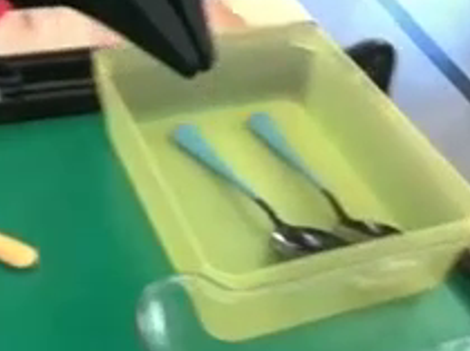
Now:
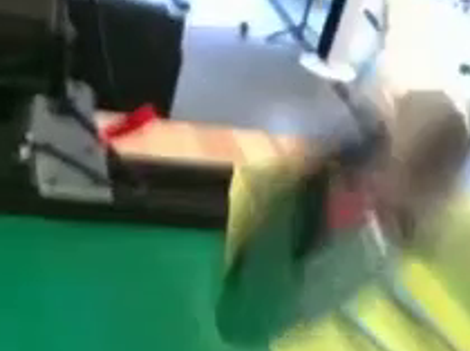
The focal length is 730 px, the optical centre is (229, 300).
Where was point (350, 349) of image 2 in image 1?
[222, 200]
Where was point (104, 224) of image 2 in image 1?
out of view
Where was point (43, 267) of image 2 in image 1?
out of view
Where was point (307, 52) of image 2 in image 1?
out of view
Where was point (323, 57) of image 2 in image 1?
out of view
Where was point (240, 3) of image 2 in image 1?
out of view
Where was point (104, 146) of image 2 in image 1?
out of view
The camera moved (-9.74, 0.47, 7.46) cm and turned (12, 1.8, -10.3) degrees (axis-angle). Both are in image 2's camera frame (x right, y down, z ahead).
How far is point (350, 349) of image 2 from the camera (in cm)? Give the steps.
In image 1: (222, 200)
Lens distortion: small
Corrected for the turn = (222, 200) rotated by (-12, -1.8, 10.3) degrees = (203, 351)
Parallax in x = 203 − 350 = -147 px
Pixels from centre = 203 − 229 = -26 px
Depth = (focal length × move right − pixels from centre × move ahead) ÷ parallax = (730 × (-9.74) − (-26) × 7.46) ÷ (-147) = (-7110.2 − (-193.96)) ÷ (-147) = -6916.24 ÷ (-147) = 47.0 cm
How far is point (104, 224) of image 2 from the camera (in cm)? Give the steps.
In image 1: out of view, so can't triangulate
Estimated depth ≈ 52.3 cm
